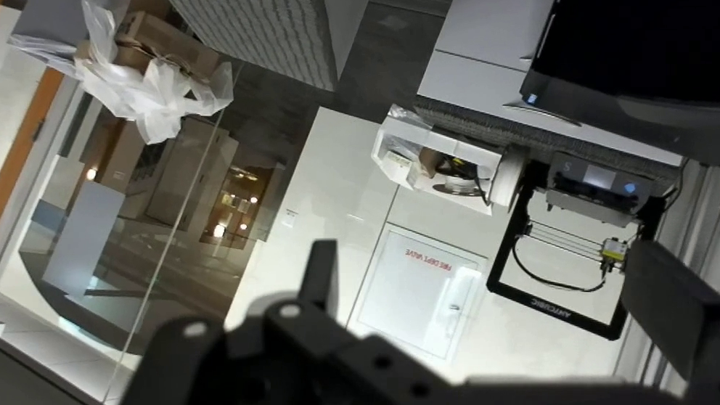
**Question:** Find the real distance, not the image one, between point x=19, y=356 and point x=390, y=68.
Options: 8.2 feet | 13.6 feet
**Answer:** 8.2 feet

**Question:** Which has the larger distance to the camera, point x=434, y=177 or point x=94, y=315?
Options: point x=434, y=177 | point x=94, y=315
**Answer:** point x=94, y=315

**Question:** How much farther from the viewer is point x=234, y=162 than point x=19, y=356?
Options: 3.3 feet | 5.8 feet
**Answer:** 5.8 feet

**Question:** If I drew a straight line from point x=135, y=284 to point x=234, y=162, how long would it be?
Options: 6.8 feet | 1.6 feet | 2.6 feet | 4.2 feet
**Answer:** 4.2 feet

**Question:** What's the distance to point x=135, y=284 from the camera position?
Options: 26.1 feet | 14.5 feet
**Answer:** 14.5 feet

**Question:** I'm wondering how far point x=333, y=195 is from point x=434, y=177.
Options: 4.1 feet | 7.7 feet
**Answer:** 7.7 feet

